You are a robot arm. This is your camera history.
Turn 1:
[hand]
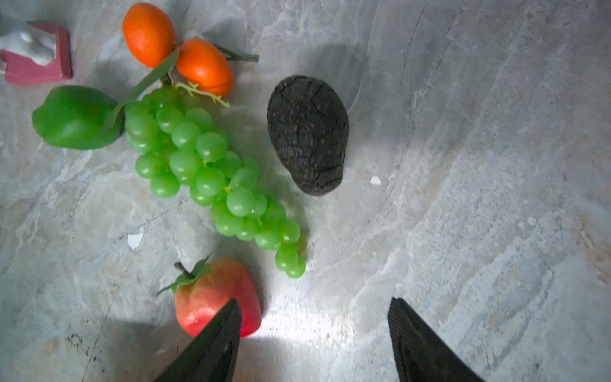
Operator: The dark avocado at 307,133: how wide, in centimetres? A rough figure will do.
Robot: about 5cm
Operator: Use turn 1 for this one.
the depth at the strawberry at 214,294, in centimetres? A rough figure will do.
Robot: about 16cm
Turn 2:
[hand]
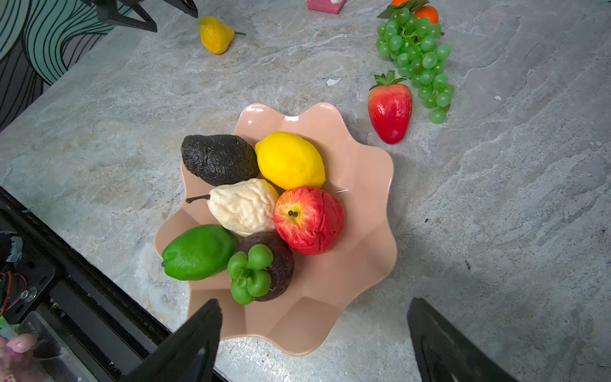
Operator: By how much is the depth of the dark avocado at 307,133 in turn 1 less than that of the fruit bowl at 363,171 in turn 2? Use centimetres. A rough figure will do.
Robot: 11cm
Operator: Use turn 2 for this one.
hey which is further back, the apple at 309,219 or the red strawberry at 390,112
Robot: the red strawberry
